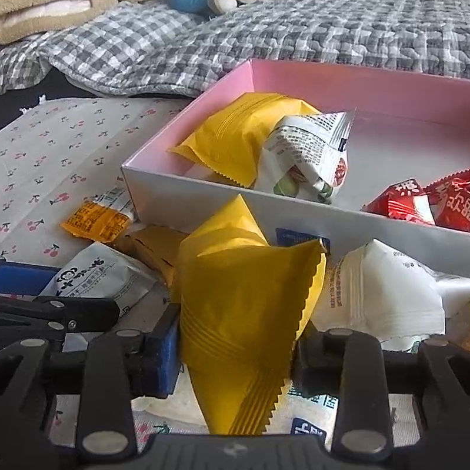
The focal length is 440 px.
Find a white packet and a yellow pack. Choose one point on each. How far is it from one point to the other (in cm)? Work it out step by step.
White packet: at (303, 156), depth ≈ 24.1 cm
Yellow pack: at (248, 295), depth ≈ 12.2 cm
Offset across the image ≈ 6.5 cm
Depth offset = 24.1 - 12.2 = 11.9 cm
Distance = √(offset across the image² + depth offset²) = √(6.5² + 11.9²) = 13.6 cm
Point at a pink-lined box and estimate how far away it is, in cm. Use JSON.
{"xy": [421, 127], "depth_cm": 34.7}
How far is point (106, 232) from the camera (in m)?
0.30
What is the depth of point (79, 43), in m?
0.56
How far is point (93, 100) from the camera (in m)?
0.52
